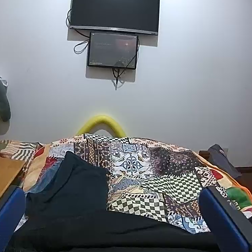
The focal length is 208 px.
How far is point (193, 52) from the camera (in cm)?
167.4
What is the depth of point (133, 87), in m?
1.75
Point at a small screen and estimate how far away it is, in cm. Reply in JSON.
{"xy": [112, 49], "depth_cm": 158.6}
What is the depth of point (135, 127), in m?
1.85
